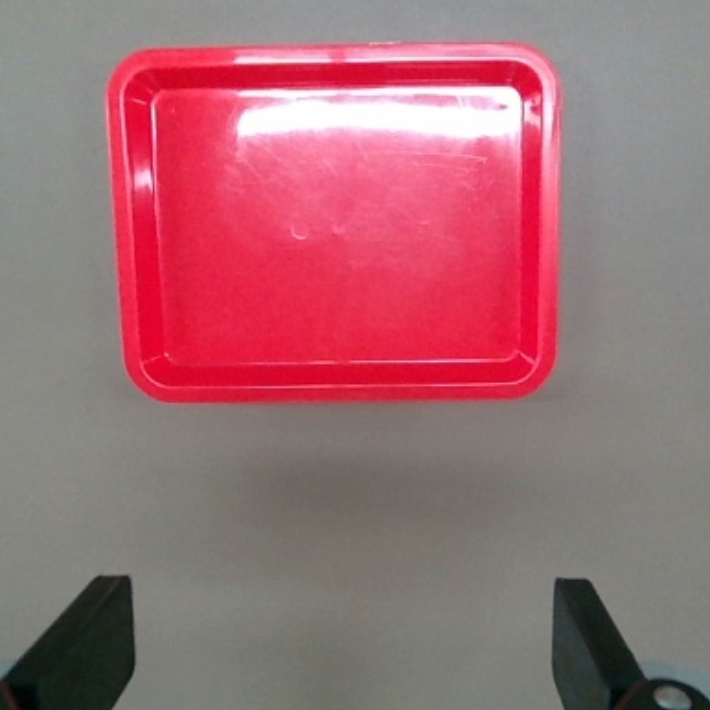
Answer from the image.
- At which pixel can you see a red tray, and how far away, in centimeters?
= (x=333, y=223), 56.6 cm
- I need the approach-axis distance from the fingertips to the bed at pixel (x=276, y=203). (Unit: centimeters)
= Not in frame.
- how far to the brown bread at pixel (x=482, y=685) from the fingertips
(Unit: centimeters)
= Brown bread not visible.
